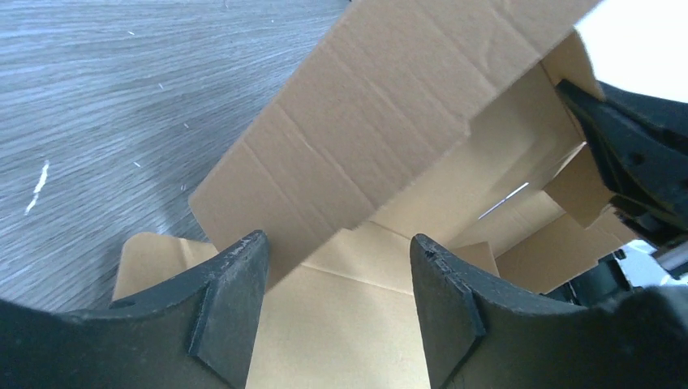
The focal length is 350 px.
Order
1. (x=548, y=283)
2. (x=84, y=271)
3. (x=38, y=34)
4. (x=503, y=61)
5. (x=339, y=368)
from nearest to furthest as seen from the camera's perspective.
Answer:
(x=503, y=61), (x=84, y=271), (x=38, y=34), (x=339, y=368), (x=548, y=283)

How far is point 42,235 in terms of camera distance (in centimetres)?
13.6

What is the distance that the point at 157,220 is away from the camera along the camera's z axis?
0.173 metres

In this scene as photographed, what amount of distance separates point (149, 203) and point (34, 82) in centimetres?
7.2

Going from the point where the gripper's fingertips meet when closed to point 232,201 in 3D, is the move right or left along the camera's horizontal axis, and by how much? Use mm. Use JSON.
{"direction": "left", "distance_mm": 47}

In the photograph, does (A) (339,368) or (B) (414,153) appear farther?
(A) (339,368)

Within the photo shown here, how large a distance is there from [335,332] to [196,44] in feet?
0.717

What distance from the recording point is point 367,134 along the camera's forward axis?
0.431ft

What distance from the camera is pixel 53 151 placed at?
5.94 inches

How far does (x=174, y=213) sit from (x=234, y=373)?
4.15 inches

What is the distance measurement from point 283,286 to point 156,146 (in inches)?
4.23

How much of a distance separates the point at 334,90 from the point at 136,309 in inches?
3.81

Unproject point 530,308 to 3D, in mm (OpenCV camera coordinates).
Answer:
(36, 21, 67)

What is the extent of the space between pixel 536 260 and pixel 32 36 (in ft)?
1.519

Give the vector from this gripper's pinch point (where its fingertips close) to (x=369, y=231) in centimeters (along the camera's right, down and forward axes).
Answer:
(2.4, 1.2, 15.1)

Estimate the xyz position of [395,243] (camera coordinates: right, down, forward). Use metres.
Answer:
(0.048, 0.043, 0.324)

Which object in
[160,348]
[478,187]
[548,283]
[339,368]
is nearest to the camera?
[160,348]

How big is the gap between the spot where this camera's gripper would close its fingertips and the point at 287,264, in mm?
25

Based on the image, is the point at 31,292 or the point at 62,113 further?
the point at 62,113

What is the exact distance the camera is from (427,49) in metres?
0.120

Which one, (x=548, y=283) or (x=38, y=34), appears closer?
(x=38, y=34)

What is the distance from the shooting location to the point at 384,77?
12.6 cm

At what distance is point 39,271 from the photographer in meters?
0.131

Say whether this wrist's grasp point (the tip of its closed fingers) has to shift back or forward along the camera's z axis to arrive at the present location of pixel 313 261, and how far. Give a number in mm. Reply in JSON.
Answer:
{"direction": "forward", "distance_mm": 91}

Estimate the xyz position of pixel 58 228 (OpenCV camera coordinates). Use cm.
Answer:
(-11.6, 1.3, 14.1)

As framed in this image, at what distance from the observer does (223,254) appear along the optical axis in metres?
0.114

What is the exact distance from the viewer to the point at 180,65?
22.4 centimetres
